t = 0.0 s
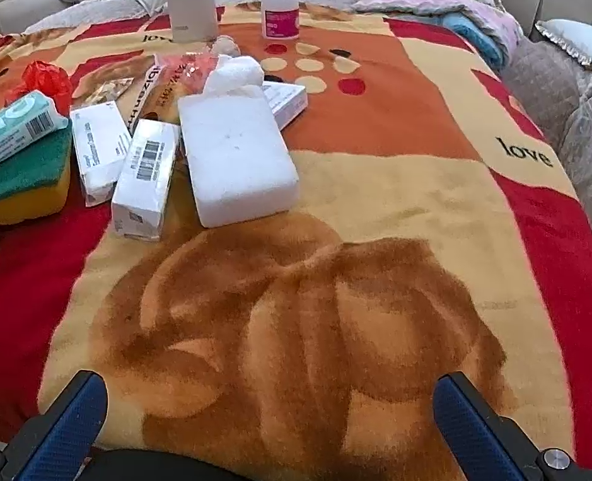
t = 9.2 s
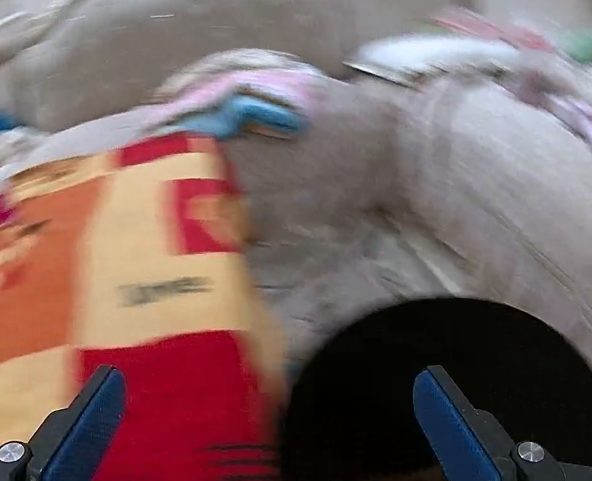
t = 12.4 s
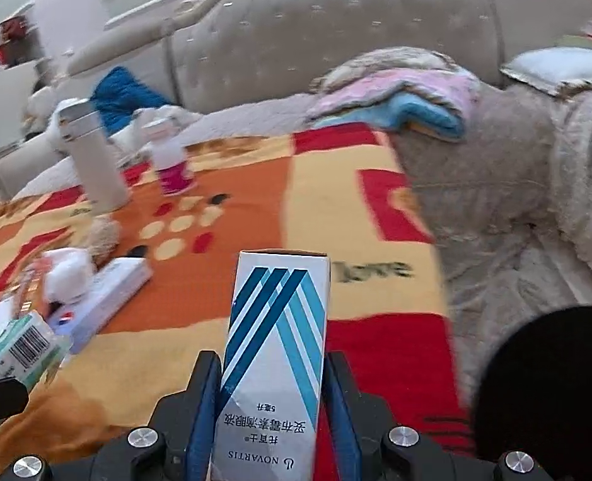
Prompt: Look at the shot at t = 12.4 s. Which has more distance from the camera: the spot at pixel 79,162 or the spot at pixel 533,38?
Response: the spot at pixel 533,38

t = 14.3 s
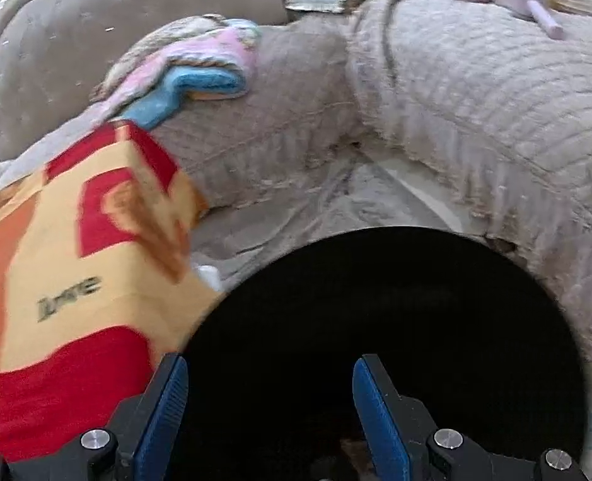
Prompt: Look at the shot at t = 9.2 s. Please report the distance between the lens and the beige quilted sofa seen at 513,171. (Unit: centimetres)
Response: about 68.4 centimeters

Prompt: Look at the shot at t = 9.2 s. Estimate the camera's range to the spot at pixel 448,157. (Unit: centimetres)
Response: about 94.1 centimeters

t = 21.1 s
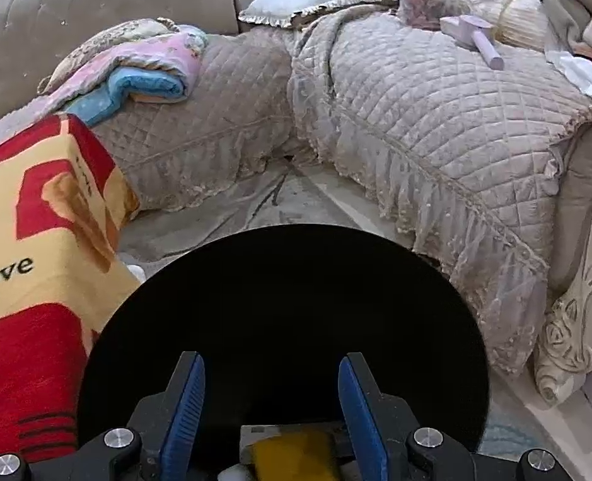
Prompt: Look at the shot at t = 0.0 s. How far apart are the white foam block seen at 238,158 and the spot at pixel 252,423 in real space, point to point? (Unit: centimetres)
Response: about 13.7 centimeters

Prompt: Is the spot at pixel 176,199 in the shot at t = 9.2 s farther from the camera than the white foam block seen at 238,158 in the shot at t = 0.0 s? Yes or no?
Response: yes

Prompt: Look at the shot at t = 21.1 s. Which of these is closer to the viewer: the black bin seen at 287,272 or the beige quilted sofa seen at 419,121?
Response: the black bin

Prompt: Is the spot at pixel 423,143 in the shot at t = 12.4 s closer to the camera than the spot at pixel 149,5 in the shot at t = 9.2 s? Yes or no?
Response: yes

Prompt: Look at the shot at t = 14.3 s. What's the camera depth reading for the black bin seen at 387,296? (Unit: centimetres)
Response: about 22.6 centimeters

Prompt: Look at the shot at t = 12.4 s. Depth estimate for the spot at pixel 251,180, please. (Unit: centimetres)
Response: about 49.9 centimeters

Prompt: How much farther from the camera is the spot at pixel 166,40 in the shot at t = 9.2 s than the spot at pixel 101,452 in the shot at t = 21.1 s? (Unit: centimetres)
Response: 130.0 centimeters

